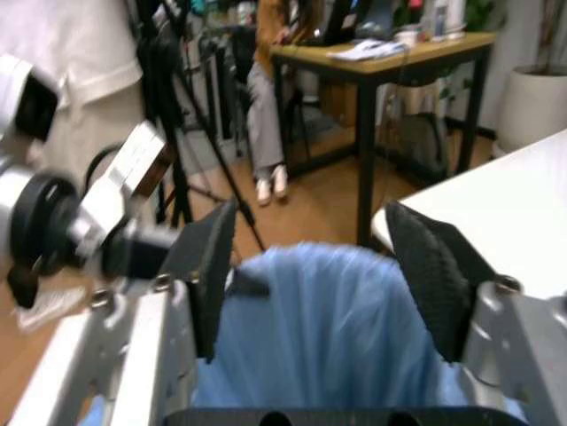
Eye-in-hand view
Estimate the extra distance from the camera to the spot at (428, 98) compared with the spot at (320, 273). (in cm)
193.2
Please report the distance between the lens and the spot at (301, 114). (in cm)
231.5
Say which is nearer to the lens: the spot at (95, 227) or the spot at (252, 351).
spot at (95, 227)
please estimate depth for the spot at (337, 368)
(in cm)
23.4
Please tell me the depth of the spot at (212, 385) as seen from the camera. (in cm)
25.3
